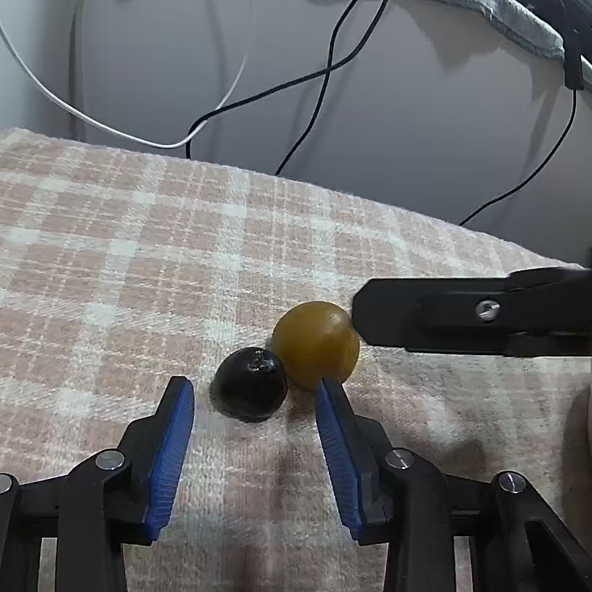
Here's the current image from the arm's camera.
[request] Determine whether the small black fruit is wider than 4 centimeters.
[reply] No.
